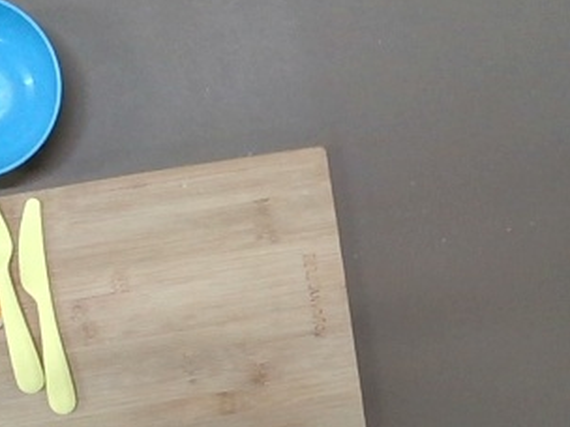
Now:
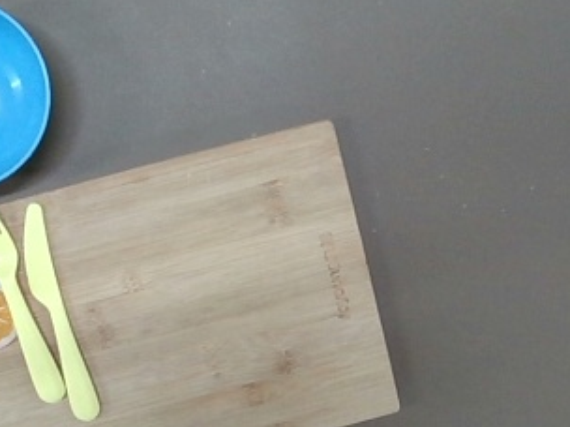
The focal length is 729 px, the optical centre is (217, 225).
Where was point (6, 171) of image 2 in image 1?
[10, 164]
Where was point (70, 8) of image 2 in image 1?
[87, 17]
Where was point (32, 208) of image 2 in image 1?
[31, 203]
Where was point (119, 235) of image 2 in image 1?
[111, 236]
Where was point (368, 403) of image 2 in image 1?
[335, 422]
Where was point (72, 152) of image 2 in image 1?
[75, 153]
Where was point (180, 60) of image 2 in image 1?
[187, 77]
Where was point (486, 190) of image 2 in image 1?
[465, 227]
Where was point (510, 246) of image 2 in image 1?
[484, 283]
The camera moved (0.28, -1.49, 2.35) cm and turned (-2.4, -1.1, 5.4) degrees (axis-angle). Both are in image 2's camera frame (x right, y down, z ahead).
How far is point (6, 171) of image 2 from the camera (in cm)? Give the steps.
In image 1: (10, 164)
Lens distortion: small
Corrected for the turn = (10, 164) rotated by (2.4, 1.1, -5.4) degrees = (18, 153)
Parallax in y = 153 - 171 = -18 px
Pixels from centre = 153 - 225 = -72 px
Depth = (focal length · move down - pixels from centre · move ahead) / parallax = (729 · (-1.49) - (-72) · 2.35) / (-18) = (-1086.21 - (-169.2)) / (-18) = -917.01 / (-18) = 50.9 cm
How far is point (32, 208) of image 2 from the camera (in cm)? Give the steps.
In image 1: (31, 203)
Lens distortion: small
Corrected for the turn = (31, 203) rotated by (2.4, 1.1, -5.4) degrees = (43, 190)
Parallax in y = 190 - 208 = -18 px
Pixels from centre = 190 - 225 = -35 px
Depth = (focal length · move down - pixels from centre · move ahead) / parallax = (729 · (-1.49) - (-35) · 2.35) / (-18) = (-1086.21 - (-82.25)) / (-18) = -1003.96 / (-18) = 55.8 cm
